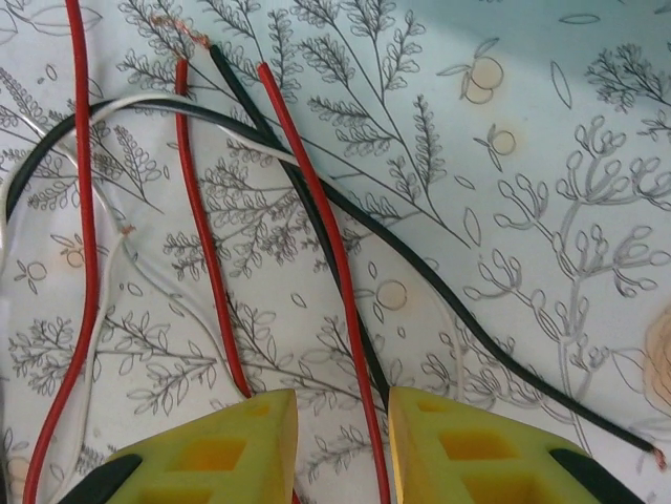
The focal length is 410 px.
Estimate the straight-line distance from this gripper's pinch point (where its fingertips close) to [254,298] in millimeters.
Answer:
46

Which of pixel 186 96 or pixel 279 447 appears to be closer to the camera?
pixel 279 447

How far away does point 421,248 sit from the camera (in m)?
0.12

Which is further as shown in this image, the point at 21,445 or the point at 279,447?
the point at 21,445

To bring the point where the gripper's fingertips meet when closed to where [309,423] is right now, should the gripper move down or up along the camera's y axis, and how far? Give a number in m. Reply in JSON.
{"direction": "down", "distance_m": 0.018}

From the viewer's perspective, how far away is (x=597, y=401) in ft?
0.41

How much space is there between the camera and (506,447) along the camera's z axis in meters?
0.07

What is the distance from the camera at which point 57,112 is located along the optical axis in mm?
120

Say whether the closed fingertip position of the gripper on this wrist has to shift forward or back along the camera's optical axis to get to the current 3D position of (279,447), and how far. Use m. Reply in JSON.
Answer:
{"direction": "back", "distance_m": 0.022}

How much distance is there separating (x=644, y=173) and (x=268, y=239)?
0.367 feet

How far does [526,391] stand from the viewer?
12.4 cm

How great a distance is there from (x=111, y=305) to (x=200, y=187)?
4.6 cm

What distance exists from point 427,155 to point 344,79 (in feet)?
0.11

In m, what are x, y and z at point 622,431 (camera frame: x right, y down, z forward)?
(0.087, 0.055, 0.124)

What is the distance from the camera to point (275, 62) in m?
0.12

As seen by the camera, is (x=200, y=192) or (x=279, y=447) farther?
(x=200, y=192)

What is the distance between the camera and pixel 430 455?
0.06 m

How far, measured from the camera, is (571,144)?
11.8cm

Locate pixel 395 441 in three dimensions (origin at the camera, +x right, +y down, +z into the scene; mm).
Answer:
(13, 41, 89)

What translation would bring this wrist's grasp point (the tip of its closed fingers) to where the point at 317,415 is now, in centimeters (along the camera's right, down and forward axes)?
(-0.8, 1.5, 3.3)

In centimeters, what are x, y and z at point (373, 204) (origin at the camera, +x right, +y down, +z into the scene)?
(1.0, -1.4, 12.1)

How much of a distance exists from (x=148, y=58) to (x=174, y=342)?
3.33 inches

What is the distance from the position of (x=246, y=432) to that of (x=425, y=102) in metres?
0.10

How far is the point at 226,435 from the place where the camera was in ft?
0.23

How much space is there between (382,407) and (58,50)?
0.14m
